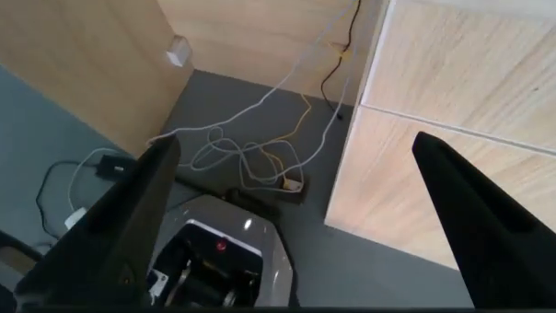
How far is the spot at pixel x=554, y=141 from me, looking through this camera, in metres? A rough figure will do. 0.24
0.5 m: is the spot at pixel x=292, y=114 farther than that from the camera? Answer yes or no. Yes.
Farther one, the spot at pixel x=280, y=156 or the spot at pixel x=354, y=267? spot at pixel x=280, y=156
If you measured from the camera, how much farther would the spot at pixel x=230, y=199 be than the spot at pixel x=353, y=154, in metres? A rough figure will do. 0.73
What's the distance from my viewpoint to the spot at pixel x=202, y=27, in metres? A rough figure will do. 1.08
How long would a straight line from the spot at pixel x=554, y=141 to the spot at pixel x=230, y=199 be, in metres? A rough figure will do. 0.99
